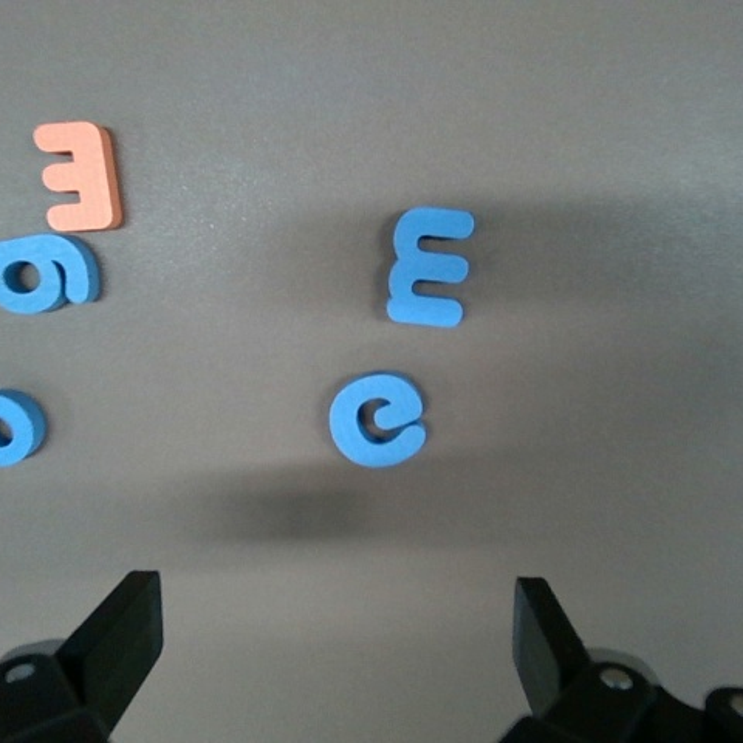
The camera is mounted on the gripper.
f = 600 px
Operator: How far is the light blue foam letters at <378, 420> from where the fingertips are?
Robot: 6.1 cm
